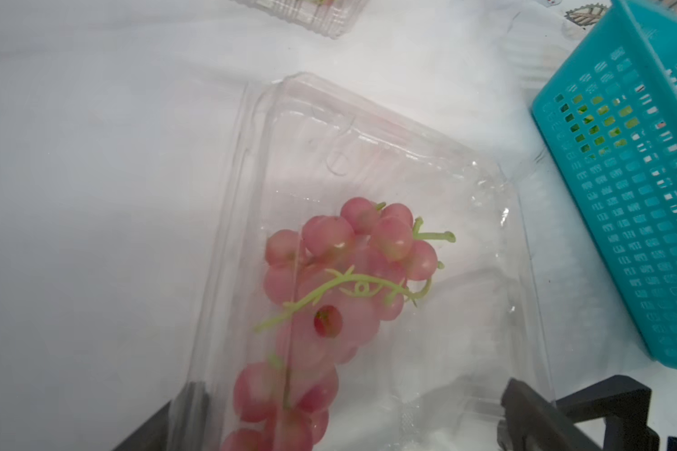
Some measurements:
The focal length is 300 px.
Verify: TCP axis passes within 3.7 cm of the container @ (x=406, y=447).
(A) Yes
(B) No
B
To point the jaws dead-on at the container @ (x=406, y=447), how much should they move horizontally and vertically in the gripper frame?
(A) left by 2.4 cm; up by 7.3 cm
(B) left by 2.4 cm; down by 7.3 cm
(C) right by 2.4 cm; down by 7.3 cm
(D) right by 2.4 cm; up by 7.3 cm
C
